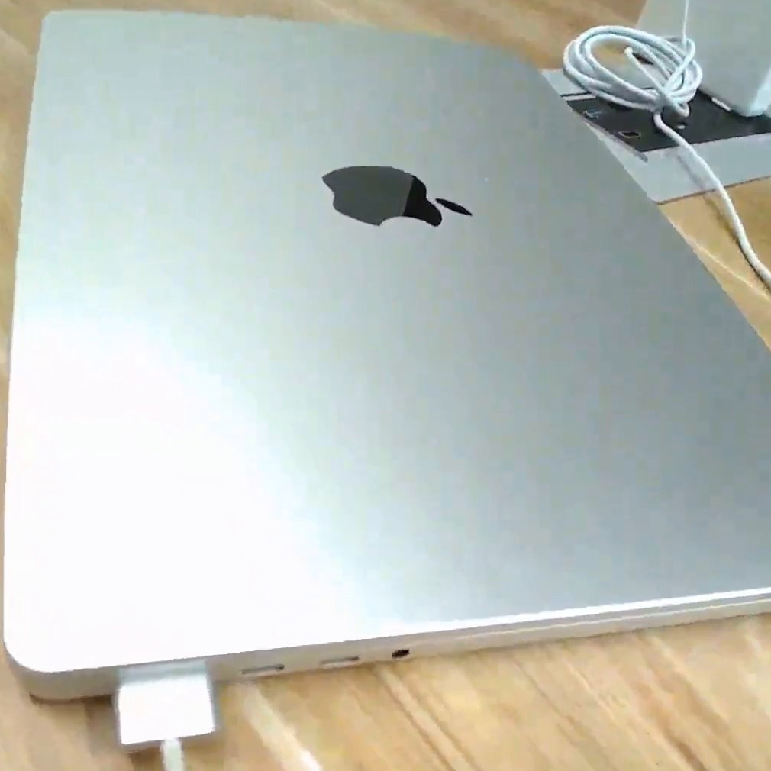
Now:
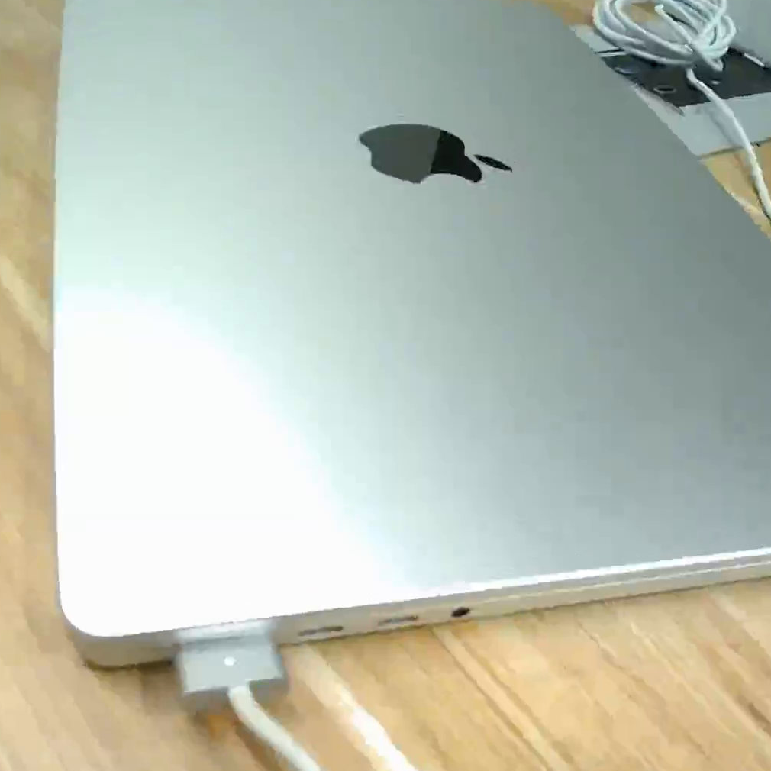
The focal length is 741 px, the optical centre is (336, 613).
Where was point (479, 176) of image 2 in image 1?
[439, 220]
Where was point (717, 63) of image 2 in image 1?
[683, 108]
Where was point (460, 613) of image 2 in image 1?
[401, 653]
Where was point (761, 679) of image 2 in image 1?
[696, 722]
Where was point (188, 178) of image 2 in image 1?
[152, 217]
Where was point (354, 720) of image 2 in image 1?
[293, 758]
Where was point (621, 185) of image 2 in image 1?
[578, 232]
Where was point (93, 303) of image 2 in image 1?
[52, 341]
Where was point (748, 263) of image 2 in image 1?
[698, 312]
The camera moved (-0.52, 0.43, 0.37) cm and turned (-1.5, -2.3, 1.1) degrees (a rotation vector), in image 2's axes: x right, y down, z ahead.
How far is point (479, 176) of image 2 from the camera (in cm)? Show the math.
Same point in image 1: (439, 220)
Lens distortion: too large to triangulate
Depth ~ 21.4 cm
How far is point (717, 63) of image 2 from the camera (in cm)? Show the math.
Same point in image 1: (683, 108)
Lens distortion: too large to triangulate
Depth ~ 33.1 cm
